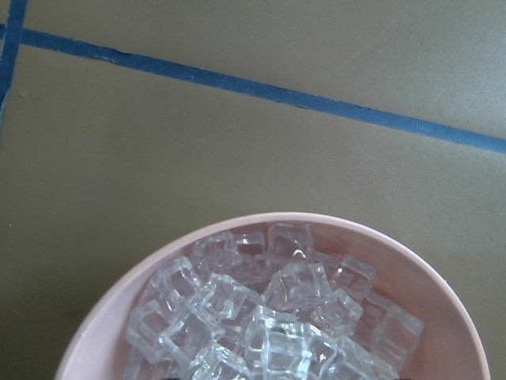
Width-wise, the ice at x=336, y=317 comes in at 2.3 centimeters.
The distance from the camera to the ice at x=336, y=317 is 20.4 centimeters.
